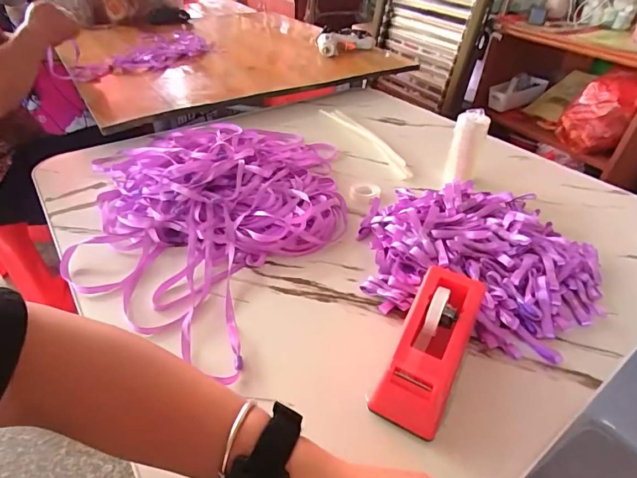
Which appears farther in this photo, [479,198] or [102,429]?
[479,198]

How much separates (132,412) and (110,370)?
1.23 inches

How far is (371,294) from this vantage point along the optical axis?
0.469m

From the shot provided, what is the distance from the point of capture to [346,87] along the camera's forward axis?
1.021 metres

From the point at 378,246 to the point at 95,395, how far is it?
1.206ft

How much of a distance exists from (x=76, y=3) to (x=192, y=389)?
165.7 cm

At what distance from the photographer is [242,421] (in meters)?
0.244

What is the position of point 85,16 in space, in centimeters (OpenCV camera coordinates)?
(-84.5, -80.5, 140.0)

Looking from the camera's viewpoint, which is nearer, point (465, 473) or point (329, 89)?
point (465, 473)

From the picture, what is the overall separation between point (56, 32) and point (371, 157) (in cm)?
81.0

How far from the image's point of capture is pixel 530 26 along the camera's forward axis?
145.5cm

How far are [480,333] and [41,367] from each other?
39.3 centimetres

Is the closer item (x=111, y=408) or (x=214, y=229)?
(x=111, y=408)

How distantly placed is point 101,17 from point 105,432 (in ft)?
5.371

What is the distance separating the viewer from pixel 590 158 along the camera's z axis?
1446mm

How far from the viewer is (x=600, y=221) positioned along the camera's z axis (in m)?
0.617

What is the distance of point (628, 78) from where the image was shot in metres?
1.343

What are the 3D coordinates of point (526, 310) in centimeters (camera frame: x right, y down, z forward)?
(22.8, 7.9, 43.9)

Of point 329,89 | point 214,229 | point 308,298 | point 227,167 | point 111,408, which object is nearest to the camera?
point 111,408

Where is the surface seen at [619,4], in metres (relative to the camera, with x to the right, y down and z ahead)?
(1.041, -0.813, 1.389)

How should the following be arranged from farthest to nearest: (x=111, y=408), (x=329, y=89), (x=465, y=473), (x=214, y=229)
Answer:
(x=329, y=89)
(x=214, y=229)
(x=465, y=473)
(x=111, y=408)

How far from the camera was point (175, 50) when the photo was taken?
110.7 cm

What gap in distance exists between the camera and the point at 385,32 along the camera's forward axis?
199.6cm
